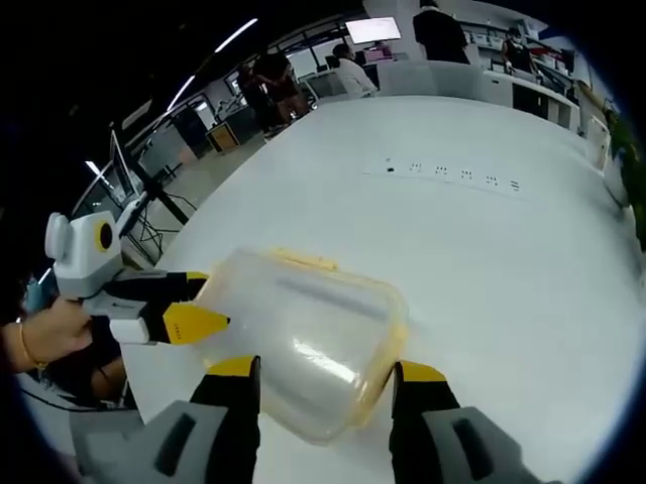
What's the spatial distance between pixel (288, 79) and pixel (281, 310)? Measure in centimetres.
350.0 centimetres

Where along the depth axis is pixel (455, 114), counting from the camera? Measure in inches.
16.2 inches

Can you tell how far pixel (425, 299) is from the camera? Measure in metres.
0.182 metres

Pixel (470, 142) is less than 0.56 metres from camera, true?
yes

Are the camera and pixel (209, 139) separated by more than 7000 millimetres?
no

